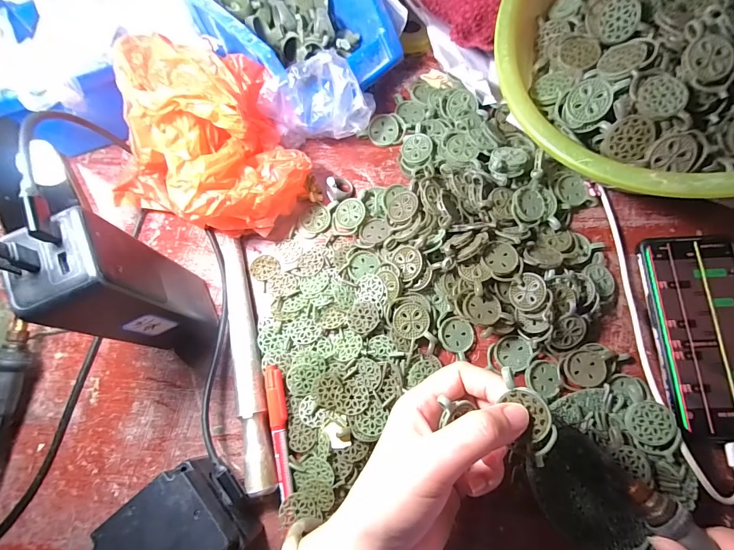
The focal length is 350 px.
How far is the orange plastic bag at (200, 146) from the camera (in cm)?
30.0
